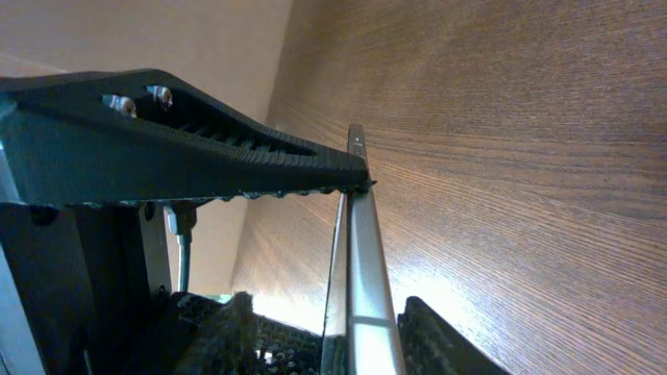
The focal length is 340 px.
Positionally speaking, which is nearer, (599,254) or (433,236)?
(599,254)

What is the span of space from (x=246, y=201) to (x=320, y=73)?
1.164 ft

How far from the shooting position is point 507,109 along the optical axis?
0.790 ft

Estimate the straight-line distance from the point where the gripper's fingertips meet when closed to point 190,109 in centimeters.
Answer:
7.3

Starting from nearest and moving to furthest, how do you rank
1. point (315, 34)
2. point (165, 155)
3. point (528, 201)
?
1. point (165, 155)
2. point (528, 201)
3. point (315, 34)

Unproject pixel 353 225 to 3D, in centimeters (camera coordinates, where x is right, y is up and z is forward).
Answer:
(0.6, -1.0, 8.5)

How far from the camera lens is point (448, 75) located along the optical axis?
0.971ft

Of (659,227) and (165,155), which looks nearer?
(165,155)

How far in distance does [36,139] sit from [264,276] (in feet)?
1.88

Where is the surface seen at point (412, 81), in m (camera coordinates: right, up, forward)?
(0.081, 0.104, 0.337)

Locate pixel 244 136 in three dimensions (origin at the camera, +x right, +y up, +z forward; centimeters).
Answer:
(-2.6, 1.5, 10.1)

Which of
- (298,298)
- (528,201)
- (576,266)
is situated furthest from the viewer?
(298,298)

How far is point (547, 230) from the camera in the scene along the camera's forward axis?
20.4 cm

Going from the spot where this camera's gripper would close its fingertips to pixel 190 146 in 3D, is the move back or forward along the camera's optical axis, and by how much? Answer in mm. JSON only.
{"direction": "back", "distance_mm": 23}

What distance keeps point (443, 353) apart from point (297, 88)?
0.59 m

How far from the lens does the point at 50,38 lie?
1.806 feet

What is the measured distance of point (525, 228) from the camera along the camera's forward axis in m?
0.22

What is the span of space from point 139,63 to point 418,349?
70.3 centimetres

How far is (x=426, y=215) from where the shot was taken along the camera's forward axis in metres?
0.29

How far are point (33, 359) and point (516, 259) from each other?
0.775ft

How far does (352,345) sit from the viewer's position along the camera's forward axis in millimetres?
60

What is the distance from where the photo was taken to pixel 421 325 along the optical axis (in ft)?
0.25

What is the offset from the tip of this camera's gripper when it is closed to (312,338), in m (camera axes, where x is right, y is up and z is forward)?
(-0.007, -0.025, 0.038)

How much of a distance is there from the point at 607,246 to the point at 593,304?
0.105ft

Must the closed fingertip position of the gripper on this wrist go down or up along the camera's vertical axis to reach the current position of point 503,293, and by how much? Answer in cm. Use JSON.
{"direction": "down", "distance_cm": 3.5}

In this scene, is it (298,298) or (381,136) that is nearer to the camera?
(381,136)

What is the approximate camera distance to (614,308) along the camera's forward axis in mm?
171
